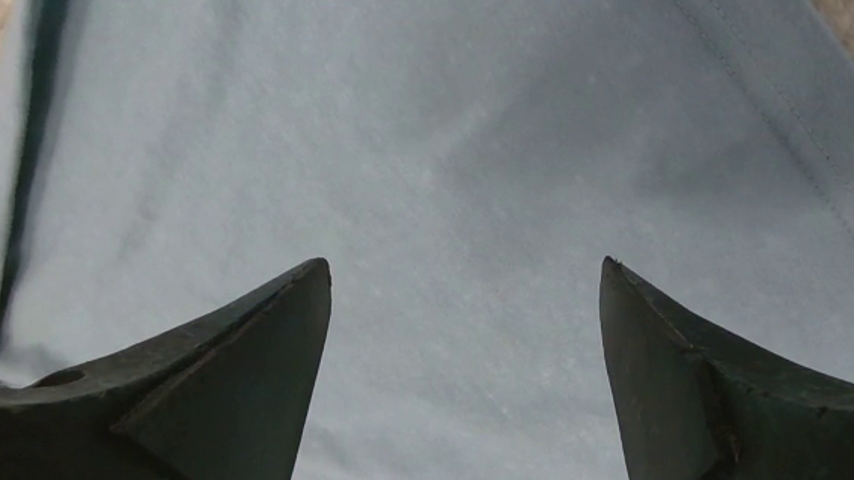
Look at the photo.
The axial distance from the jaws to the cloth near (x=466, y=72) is 0.058 m.
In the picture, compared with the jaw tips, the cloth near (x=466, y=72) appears higher.
